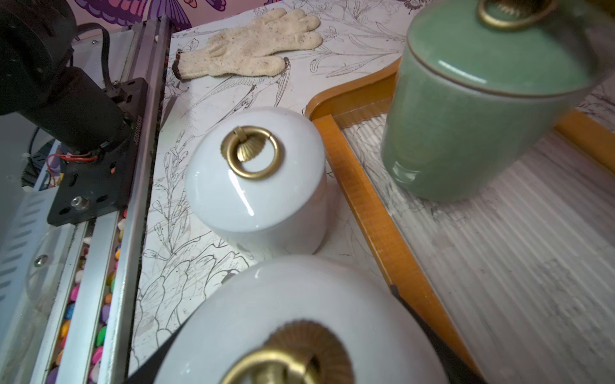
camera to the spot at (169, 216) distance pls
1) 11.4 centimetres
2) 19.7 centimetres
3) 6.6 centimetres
2)
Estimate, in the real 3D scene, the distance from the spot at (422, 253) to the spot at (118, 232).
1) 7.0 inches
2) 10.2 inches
2)
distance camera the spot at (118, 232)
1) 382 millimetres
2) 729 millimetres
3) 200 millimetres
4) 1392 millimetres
3)
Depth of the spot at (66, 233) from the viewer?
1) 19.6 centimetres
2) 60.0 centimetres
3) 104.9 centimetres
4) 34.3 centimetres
1)
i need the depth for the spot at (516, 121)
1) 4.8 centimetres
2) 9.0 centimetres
2)
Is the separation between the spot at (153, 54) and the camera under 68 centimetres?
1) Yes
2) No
1)
